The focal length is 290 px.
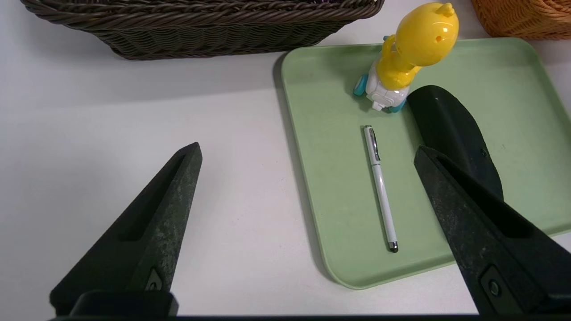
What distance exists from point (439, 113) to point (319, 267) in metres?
0.210

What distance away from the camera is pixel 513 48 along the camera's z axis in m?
0.414

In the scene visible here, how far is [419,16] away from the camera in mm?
246

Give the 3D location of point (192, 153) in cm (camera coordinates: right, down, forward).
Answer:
(-3.6, -0.3, 11.0)

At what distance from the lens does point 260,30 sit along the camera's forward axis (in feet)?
0.901

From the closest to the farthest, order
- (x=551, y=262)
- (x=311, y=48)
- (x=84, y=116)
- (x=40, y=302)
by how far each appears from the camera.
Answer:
(x=551, y=262) < (x=40, y=302) < (x=84, y=116) < (x=311, y=48)

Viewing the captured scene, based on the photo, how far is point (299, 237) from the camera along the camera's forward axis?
28.2cm

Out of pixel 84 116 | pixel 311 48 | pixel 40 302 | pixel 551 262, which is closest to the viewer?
pixel 551 262

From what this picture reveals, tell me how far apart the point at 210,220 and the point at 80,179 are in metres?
0.124

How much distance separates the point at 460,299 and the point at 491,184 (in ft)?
0.409

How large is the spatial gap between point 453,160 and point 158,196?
1.006 feet

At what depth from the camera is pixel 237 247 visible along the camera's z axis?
26.9cm

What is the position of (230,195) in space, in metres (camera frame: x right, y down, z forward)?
(-0.054, 0.032, 0.282)

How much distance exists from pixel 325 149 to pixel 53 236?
26.4cm

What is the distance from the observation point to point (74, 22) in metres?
0.202

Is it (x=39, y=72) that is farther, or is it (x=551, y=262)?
(x=39, y=72)

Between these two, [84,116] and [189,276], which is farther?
[84,116]

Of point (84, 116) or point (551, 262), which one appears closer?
point (551, 262)

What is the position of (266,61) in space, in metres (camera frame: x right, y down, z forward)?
(-0.022, -0.118, 0.336)

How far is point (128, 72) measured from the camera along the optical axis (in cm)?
30.1

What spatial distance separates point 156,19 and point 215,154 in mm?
129

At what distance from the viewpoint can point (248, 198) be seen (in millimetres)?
285

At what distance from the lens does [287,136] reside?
1.025ft
